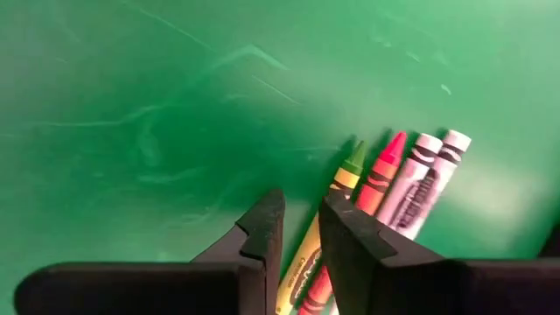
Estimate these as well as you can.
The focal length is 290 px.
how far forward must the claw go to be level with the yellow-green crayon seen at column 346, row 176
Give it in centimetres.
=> approx. 0.7 centimetres
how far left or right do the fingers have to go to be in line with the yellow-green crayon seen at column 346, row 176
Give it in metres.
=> right by 0.016 metres
